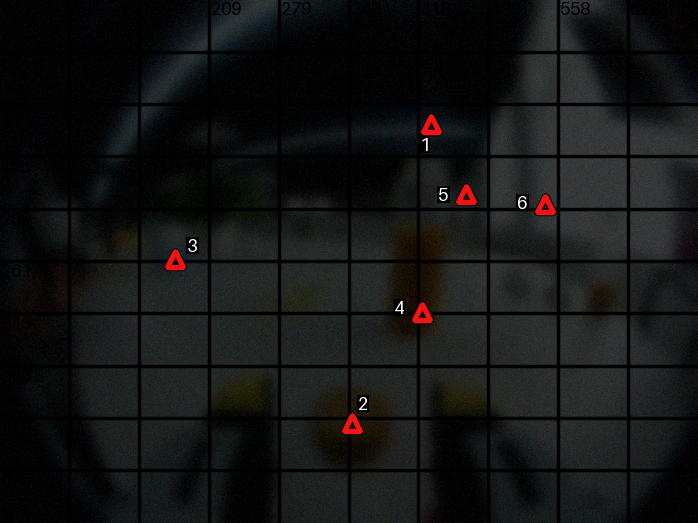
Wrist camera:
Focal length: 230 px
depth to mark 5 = 516.8 cm
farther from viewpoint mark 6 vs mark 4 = mark 6
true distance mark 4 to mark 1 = 420.7 cm
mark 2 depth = 10.6 cm
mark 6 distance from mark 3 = 218.0 cm
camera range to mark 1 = 335.6 cm
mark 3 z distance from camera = 44.8 cm
